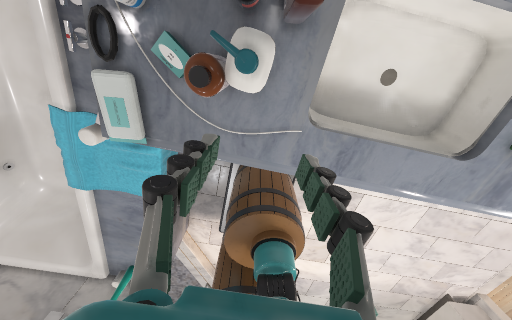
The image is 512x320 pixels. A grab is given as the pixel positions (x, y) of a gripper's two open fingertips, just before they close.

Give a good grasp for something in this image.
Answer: [[86, 30], [124, 39]]

